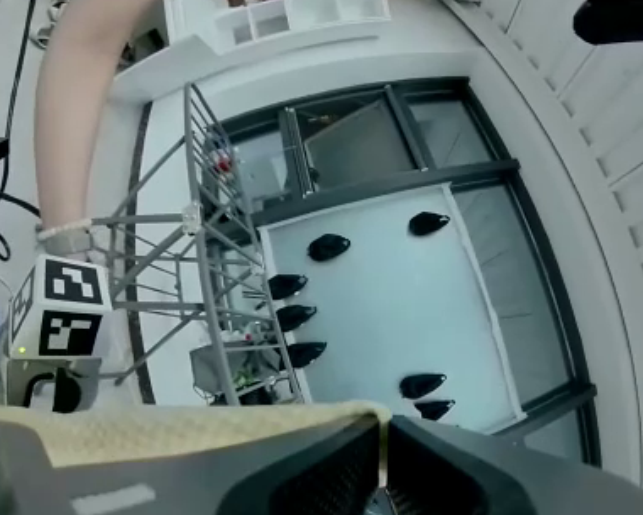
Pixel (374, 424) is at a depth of 0.09 m.
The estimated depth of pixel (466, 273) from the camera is 1.39 m.
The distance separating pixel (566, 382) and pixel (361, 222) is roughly 1.81 m.
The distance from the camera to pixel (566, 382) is 1.11 m.
